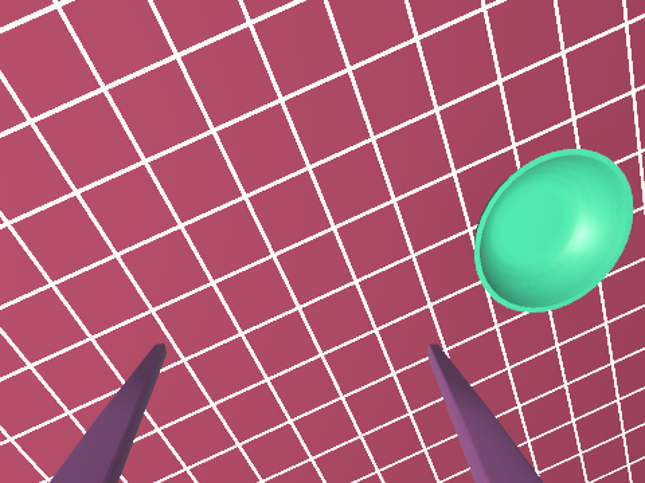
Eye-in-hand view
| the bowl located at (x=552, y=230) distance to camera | 26 cm |
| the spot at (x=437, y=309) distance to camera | 27 cm |
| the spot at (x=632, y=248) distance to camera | 28 cm |
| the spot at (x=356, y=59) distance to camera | 21 cm |
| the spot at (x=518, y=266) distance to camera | 26 cm |
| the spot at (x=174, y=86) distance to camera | 19 cm |
